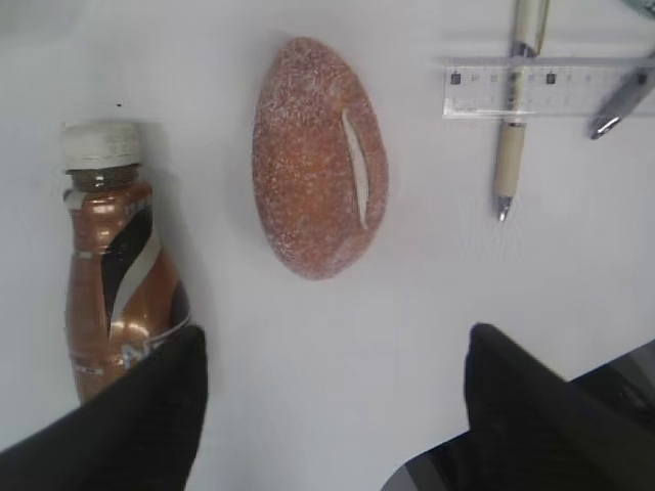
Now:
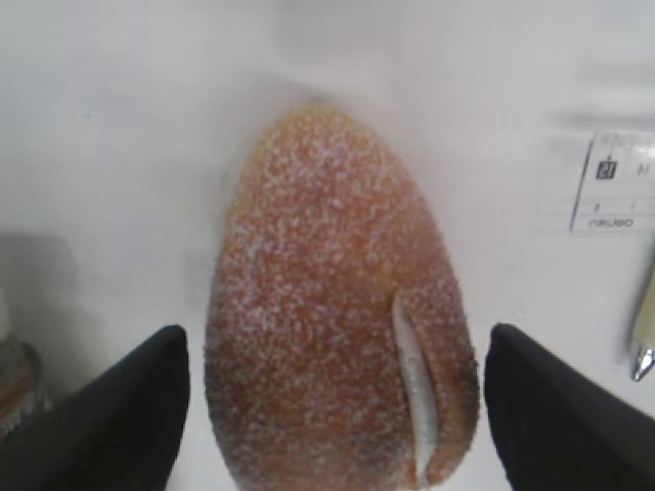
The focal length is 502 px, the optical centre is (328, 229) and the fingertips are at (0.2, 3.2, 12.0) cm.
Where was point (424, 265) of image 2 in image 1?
[355, 96]
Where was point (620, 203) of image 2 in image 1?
[468, 98]
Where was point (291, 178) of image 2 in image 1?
[293, 59]
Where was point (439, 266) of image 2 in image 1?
[363, 98]
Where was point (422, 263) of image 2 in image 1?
[354, 95]
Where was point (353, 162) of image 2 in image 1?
[321, 55]
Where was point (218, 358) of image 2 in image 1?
[261, 139]
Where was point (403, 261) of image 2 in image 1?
[346, 93]
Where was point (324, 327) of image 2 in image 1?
[310, 115]
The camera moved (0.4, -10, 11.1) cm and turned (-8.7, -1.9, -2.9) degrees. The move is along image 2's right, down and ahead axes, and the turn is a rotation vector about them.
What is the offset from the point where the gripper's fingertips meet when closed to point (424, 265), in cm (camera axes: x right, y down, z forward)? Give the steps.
Same point in image 1: (355, 96)
Lens distortion: small
With the camera's turn undone = (355, 96) rotated by (8.7, 1.9, 2.9) degrees = (383, 12)
Shift in y = 12 - 265 = -253 px
Pixels from centre = 12 - 229 = -217 px
Depth = (focal length × move down - pixels from centre × move ahead) / shift = (502 × (-10) - (-217) × 11.1) / (-253) = (-5020 - (-2408.7)) / (-253) = -2611.3 / (-253) = 10.3 cm
Right of the camera = (x - centre x) × depth / focal length = (424 - 328) × 10.3 / 502 = 2.0 cm
Down from the camera = (y - centre y) × depth / focal length = (265 - 229) × 10.3 / 502 = 0.7 cm
Offset = (right, down, depth) - fingertips = (2.0, 0.7, 10.3) - (0.2, 3.2, 12.0) = (1.8, -2.5, -1.7) cm
Between the fingers? no
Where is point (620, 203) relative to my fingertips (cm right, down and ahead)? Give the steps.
Same point in image 1: (468, 98)
Lens distortion: small
With the camera's turn undone = (468, 98) rotated by (8.7, 1.9, 2.9) degrees = (503, 19)
Shift in y = 19 - 203 = -184 px
Pixels from centre = 19 - 229 = -210 px
Depth = (focal length × move down - pixels from centre × move ahead) / shift = (502 × (-10) - (-210) × 11.1) / (-184) = (-5020 - (-2331)) / (-184) = -2689 / (-184) = 14.6 cm
Right of the camera = (x - centre x) × depth / focal length = (620 - 328) × 14.6 / 502 = 8.5 cm
Down from the camera = (y - centre y) × depth / focal length = (203 - 229) × 14.6 / 502 = -0.8 cm
Offset = (right, down, depth) - fingertips = (8.5, -0.8, 14.6) - (0.2, 3.2, 12.0) = (8.3, -4.0, 2.6) cm
Between the fingers? no
